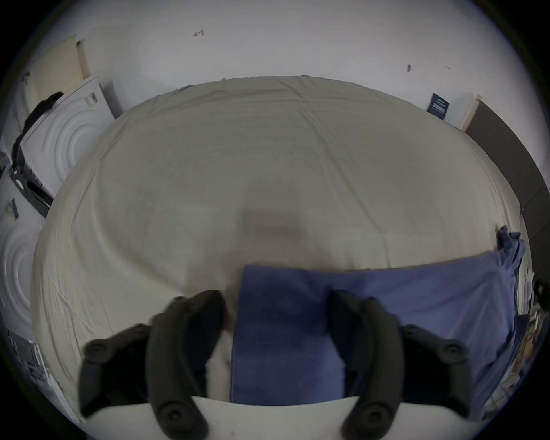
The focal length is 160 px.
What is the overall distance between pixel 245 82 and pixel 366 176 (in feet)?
1.68

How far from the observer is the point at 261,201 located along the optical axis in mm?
152

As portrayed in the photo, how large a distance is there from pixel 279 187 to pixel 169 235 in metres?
0.12

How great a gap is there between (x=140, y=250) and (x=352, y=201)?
0.731 feet

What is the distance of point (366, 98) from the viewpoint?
351mm

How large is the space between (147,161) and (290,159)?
222mm

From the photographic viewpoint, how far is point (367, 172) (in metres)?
0.17

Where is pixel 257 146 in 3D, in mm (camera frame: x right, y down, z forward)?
(-22, -96, 196)

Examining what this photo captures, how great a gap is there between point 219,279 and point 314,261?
76 millimetres

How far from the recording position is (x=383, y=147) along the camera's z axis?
205mm

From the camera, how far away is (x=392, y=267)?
0.402 feet

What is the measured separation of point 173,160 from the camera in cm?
19.1

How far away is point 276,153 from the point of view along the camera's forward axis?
187mm

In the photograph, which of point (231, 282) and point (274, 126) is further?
point (274, 126)

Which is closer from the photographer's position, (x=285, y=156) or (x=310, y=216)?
(x=310, y=216)

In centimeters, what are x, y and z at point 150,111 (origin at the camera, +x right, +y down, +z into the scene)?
(-41.4, -36.6, 35.4)

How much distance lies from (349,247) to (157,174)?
24.5 cm

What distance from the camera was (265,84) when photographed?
37.5 cm

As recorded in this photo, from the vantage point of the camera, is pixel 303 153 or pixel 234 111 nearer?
pixel 303 153

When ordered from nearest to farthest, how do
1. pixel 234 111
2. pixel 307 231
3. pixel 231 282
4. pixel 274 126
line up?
pixel 231 282, pixel 307 231, pixel 274 126, pixel 234 111

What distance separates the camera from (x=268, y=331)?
11.0cm

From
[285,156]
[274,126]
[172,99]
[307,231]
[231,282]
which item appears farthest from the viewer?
[172,99]

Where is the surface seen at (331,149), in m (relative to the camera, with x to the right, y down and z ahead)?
(0.073, -0.094, 0.193)
